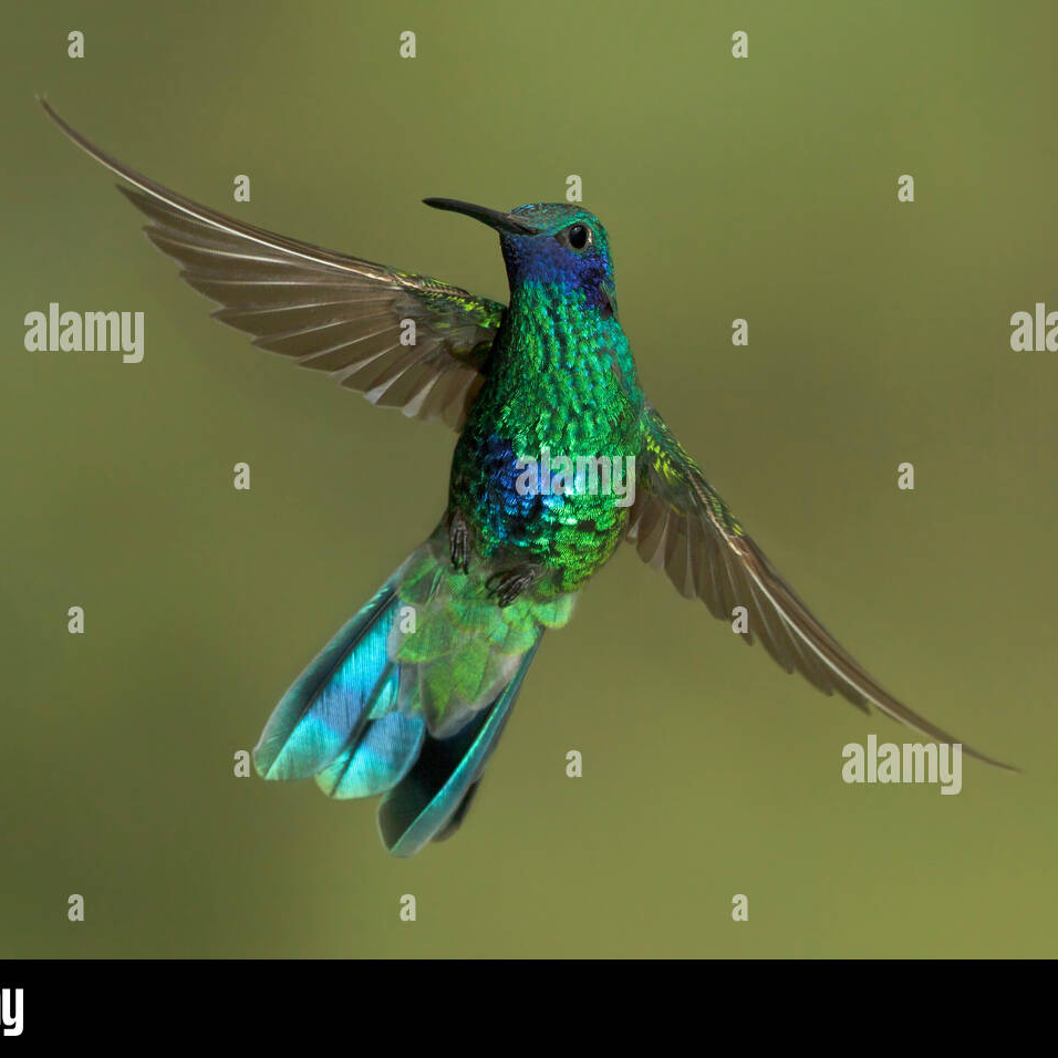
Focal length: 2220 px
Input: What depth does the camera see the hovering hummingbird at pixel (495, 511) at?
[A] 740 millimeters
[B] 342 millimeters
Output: B
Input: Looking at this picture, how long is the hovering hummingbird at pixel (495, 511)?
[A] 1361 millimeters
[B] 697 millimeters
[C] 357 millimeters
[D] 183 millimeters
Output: D
